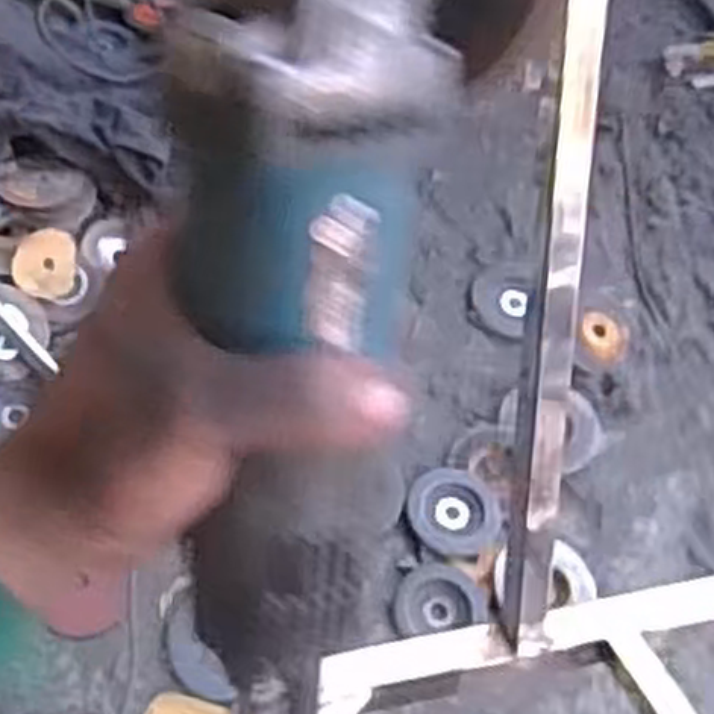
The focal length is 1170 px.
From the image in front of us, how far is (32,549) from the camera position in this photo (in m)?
0.323

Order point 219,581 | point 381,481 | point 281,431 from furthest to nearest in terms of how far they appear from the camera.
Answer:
point 381,481, point 219,581, point 281,431

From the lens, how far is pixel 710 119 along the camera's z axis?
4.845 ft

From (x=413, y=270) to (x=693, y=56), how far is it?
1.620ft

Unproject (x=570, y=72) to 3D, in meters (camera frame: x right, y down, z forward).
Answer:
(0.090, -0.122, 0.512)

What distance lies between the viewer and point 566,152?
53.8cm

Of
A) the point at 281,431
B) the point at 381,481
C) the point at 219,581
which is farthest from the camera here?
the point at 381,481

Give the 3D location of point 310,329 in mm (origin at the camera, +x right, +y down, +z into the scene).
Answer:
(-13, -7, 313)

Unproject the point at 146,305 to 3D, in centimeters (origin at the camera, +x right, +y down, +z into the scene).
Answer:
(-5.8, -1.4, 31.9)

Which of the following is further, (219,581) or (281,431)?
(219,581)

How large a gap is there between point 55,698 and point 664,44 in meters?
1.084

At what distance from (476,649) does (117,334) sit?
42.7cm

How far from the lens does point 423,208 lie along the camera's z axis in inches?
52.53

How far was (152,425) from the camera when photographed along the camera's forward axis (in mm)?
307

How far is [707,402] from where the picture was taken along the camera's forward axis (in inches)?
51.95

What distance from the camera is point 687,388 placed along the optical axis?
132.5cm

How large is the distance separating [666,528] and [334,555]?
95.0cm

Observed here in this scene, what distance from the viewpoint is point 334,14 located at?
0.278 metres

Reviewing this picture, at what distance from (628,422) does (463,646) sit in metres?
0.643

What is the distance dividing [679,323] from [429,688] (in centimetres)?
77.6

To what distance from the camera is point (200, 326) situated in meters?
0.315
